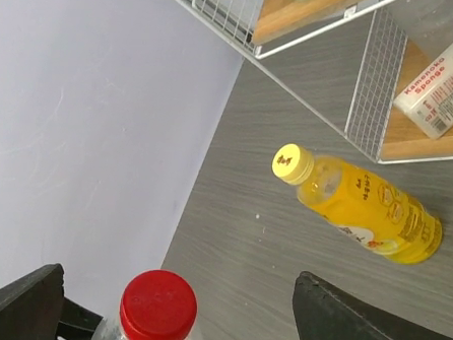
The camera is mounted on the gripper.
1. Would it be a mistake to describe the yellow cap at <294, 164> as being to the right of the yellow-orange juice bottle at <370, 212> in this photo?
Yes.
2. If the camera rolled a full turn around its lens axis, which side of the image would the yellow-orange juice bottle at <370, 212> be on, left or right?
Right.
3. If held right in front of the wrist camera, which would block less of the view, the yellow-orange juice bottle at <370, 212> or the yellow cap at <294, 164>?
The yellow cap.
